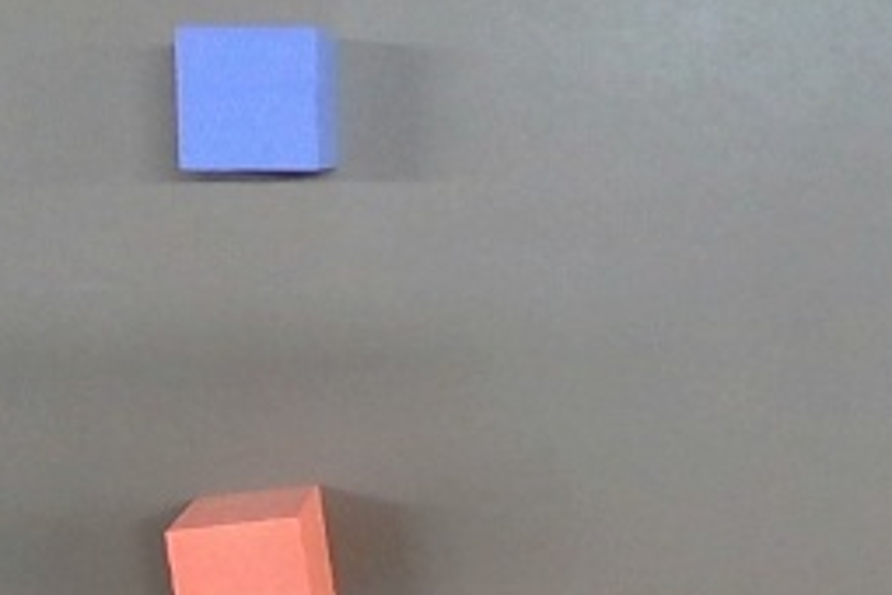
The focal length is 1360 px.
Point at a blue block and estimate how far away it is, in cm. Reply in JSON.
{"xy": [257, 82], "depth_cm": 56.5}
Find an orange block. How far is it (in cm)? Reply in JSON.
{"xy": [250, 554], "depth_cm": 60.6}
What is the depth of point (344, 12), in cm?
62.0
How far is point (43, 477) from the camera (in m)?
0.667
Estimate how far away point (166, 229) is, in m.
0.642
